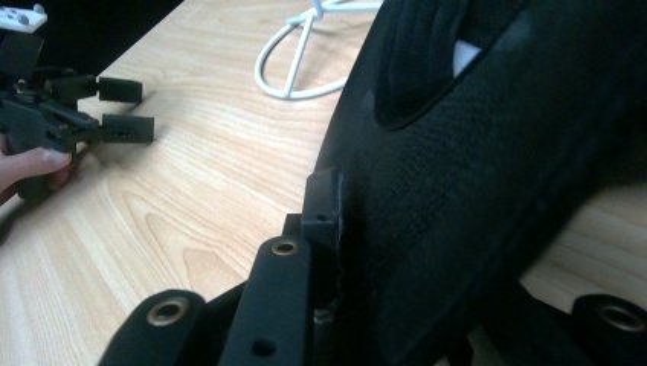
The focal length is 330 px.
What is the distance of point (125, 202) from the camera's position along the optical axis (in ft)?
0.855

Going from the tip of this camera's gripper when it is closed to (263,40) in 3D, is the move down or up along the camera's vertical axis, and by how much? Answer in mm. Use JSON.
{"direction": "up", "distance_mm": 150}

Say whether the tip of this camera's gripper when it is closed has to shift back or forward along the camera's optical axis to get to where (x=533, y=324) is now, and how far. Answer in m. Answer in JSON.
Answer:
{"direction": "back", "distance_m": 0.056}

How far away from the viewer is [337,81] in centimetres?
23.9

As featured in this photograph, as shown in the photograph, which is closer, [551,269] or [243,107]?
[551,269]

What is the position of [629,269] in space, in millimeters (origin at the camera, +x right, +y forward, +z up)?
(105, 113, -30)

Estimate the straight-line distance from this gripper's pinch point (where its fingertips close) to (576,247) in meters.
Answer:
0.088

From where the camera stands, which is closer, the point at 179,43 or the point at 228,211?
the point at 228,211

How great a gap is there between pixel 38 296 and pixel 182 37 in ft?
1.125

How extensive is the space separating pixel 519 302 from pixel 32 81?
0.368 meters

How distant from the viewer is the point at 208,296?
17.5cm

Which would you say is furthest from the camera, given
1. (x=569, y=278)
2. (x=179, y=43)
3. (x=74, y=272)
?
(x=179, y=43)

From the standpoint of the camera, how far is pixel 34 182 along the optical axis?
0.991 feet

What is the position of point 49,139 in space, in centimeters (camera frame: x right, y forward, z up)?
(-20.7, 24.9, 3.3)

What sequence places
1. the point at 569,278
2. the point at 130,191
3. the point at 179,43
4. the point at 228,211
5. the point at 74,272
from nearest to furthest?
the point at 569,278 < the point at 228,211 < the point at 74,272 < the point at 130,191 < the point at 179,43

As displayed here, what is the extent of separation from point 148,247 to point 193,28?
343 millimetres

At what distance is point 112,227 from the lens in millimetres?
247

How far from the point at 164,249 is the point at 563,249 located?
21.1 centimetres

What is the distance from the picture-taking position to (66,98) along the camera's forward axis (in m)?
0.306

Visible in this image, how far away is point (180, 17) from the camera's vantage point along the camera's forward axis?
498 mm

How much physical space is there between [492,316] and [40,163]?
0.343 m

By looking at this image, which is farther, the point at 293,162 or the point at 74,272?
the point at 74,272

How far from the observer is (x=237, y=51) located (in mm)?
344

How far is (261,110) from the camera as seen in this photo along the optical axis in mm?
259

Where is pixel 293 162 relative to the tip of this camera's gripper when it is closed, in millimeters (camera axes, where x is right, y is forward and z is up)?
(-27, 97, 19)

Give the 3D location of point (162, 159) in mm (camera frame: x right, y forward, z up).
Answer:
(-134, 276, 19)

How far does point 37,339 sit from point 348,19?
32.6 cm
